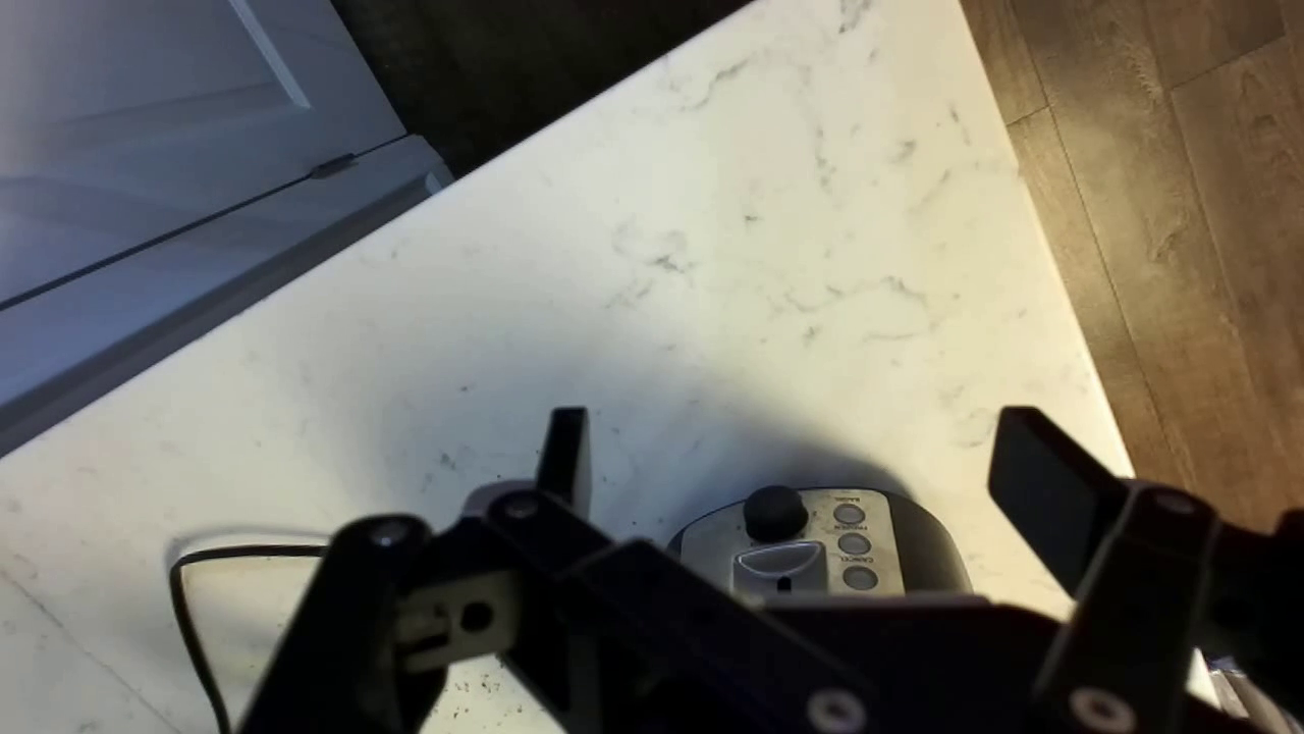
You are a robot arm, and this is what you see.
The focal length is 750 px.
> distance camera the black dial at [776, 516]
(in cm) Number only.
33.2
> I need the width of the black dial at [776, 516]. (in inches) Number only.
1.1
